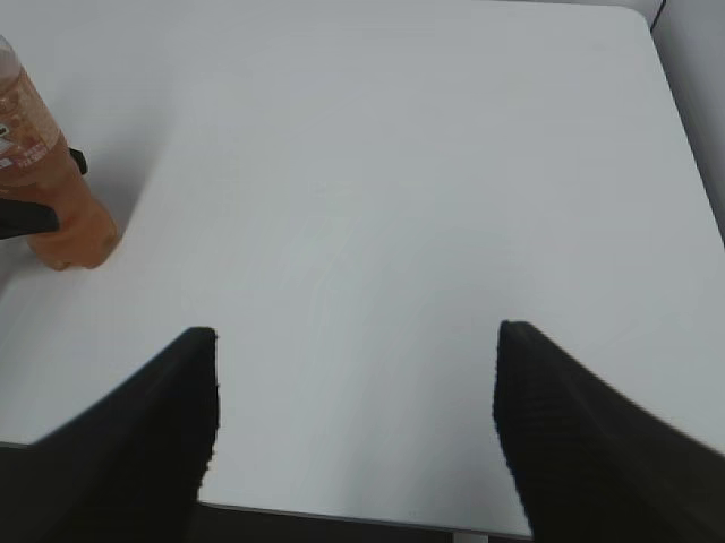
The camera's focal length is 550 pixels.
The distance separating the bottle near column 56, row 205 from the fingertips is thirty-seven centimetres.
